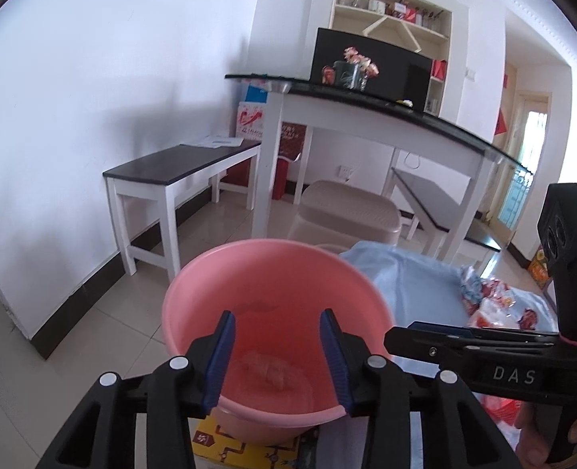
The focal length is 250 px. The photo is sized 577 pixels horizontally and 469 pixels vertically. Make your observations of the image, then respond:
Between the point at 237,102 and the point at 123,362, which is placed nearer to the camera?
the point at 123,362

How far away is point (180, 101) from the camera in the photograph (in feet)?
3.320

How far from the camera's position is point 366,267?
1.162ft

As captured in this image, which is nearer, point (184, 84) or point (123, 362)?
point (123, 362)

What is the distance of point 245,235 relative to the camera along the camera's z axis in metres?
1.368

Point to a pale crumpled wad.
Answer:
[269,373]

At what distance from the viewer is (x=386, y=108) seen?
0.512 metres

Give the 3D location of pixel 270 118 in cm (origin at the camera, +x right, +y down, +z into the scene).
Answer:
(-4.3, -30.1, 58.8)

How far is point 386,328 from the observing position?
221 mm

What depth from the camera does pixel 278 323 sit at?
1.185ft

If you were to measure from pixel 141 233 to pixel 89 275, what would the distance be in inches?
13.45

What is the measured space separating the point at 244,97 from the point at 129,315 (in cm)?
159.8

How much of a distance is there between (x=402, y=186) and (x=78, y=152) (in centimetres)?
141.5

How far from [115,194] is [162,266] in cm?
32.9

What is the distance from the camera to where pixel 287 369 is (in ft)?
1.104

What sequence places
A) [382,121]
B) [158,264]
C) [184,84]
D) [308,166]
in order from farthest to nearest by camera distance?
[308,166] → [184,84] → [158,264] → [382,121]

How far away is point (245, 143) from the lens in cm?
127.9

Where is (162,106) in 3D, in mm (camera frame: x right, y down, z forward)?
(-550, -582, 894)
